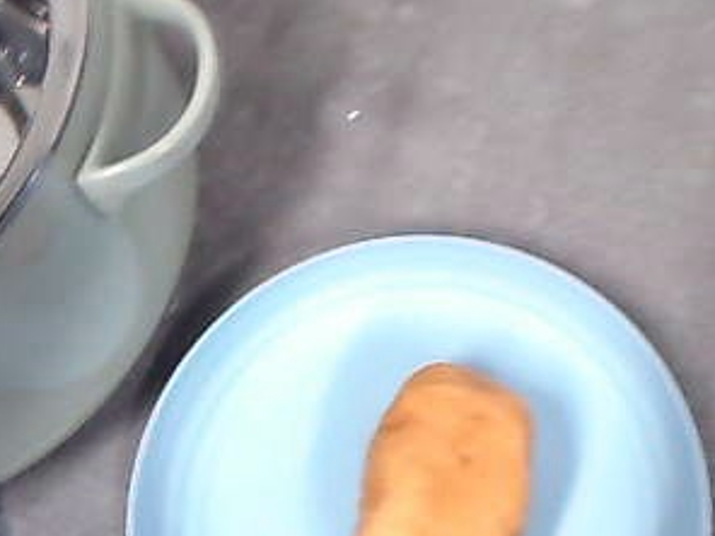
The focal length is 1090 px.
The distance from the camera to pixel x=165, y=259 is 39.2 centimeters.
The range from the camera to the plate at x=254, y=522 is 39.5 centimeters.
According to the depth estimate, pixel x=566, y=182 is 44.0 centimeters from the camera.
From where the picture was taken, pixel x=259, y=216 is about 45.2 centimeters away.
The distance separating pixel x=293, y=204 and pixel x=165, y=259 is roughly 7.7 centimeters.
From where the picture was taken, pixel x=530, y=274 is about 40.4 centimeters away.
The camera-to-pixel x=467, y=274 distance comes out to 41.2 centimeters.
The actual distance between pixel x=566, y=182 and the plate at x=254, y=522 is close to 18.3 centimeters.
